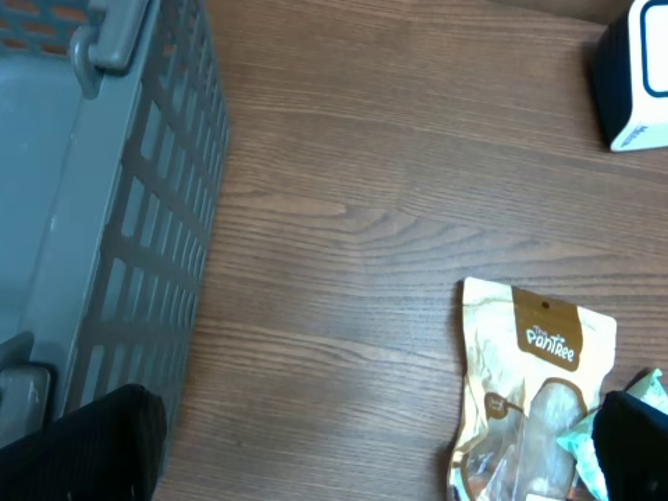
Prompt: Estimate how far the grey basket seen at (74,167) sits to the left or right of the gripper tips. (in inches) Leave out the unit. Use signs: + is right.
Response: -4.1

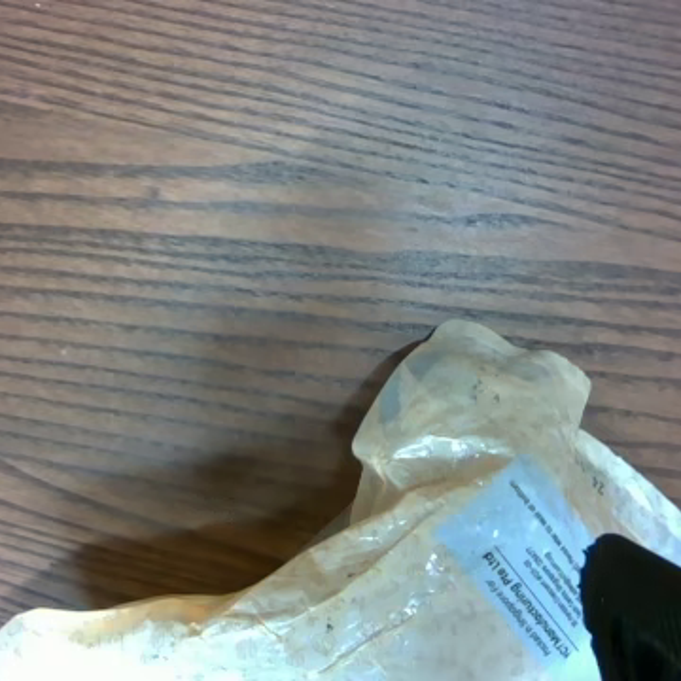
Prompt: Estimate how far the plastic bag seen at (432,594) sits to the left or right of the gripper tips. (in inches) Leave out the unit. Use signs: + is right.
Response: 1.3

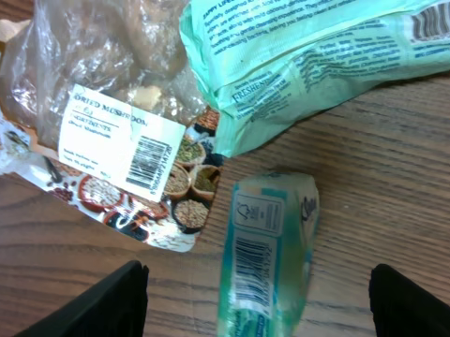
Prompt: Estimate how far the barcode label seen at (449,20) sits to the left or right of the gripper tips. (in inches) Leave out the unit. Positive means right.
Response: 2.8

